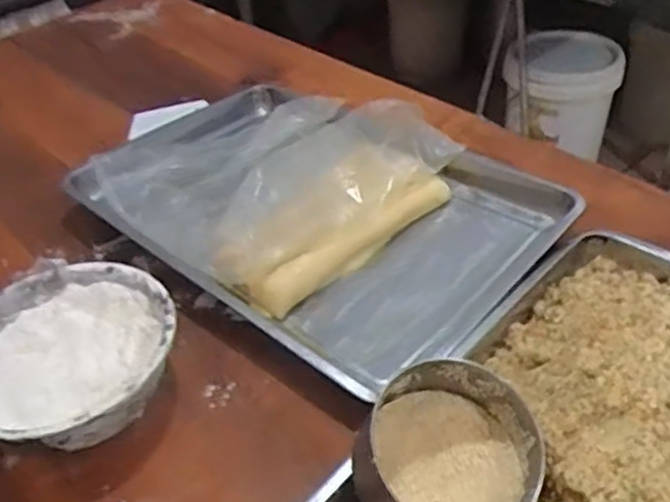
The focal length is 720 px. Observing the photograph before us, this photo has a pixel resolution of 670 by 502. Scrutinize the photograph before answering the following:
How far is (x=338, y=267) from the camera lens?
858 millimetres

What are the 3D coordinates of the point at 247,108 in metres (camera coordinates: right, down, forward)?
(-0.139, -0.227, 1.141)

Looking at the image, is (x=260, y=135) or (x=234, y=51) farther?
(x=234, y=51)

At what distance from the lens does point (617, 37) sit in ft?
6.486

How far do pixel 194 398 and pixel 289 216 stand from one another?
24.1cm

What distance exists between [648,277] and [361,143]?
40.7cm

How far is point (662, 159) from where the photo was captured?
2162mm

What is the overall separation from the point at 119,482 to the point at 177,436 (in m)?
0.068

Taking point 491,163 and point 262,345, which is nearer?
point 262,345

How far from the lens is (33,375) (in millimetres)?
714

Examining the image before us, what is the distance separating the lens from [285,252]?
2.826 feet

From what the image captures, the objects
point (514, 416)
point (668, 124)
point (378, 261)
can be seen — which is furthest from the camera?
point (668, 124)

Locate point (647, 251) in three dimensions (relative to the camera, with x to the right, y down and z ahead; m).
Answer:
(0.351, 0.001, 0.805)

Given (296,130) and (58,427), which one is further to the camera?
(296,130)

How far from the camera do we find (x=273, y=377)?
0.749m

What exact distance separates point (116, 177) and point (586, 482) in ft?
2.353

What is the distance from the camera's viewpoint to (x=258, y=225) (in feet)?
2.758

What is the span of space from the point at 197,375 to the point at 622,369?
414 mm

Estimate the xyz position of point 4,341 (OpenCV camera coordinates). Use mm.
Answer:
(-341, 94, 742)

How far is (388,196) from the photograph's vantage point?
0.927 m

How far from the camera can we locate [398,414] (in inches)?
24.28

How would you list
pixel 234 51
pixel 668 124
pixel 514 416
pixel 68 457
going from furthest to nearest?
pixel 668 124 → pixel 234 51 → pixel 68 457 → pixel 514 416

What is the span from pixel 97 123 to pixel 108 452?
0.690 metres
